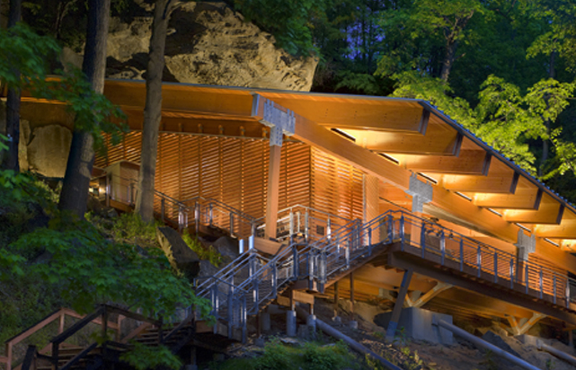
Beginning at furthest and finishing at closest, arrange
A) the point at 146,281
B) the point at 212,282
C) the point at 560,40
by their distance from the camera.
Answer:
the point at 560,40 > the point at 212,282 > the point at 146,281

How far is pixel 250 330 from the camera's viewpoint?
15679 millimetres

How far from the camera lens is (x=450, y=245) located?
24.6m

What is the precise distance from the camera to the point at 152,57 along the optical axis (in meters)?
21.2

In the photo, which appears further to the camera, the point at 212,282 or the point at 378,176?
the point at 378,176

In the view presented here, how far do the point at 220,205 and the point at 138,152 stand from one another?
372 centimetres

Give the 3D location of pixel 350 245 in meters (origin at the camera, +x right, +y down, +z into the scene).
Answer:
(1.40, 1.37, 18.18)

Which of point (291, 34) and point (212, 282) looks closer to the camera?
point (212, 282)

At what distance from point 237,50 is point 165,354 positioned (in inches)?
567

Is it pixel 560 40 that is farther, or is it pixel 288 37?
pixel 560 40

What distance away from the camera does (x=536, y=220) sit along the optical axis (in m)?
26.3

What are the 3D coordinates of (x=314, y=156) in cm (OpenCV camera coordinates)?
(72, -78, 2215)

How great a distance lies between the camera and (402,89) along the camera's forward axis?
28.5 m

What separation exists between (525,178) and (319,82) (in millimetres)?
9301

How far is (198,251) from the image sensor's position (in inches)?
777

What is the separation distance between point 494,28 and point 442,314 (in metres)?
19.1

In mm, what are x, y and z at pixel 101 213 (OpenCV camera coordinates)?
(-4767, 730, 21065)

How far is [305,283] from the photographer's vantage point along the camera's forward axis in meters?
16.4

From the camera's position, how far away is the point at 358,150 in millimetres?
22513

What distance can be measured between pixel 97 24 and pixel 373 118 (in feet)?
22.6

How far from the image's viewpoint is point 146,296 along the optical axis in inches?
426

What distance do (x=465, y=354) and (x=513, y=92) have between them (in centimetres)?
1264

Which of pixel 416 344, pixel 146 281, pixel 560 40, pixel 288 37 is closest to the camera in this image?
pixel 146 281
